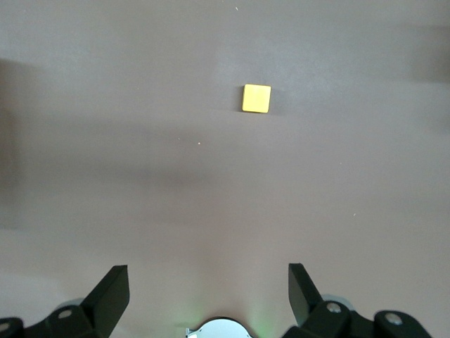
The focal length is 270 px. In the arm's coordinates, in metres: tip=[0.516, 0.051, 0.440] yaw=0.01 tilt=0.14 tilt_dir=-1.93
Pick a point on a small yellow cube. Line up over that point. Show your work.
Small yellow cube: at (256, 95)
Going straight down, the gripper lands at: (229, 148)
Offset right in the image ≈ 0.054 m
Offset up in the image ≈ 0.109 m
Image right, in the arm's axes = (cos(yaw), sin(yaw)) = (cos(0.01), sin(0.01)) = (1.000, 0.010)
Image up, in the arm's axes = (-sin(yaw), cos(yaw)) = (-0.010, 1.000)
Move = offset right × image right + offset up × image up = 0.054 × (1.000, 0.010) + 0.109 × (-0.010, 1.000) = (0.053, 0.110) m
New position = tip + move = (0.516, 0.051) + (0.053, 0.110) = (0.569, 0.161) m
Length of the move = √(0.053² + 0.110²) = 0.122 m
Lined up before the move (within 0.02 m)? 0.122 ≥ 0.02, so no
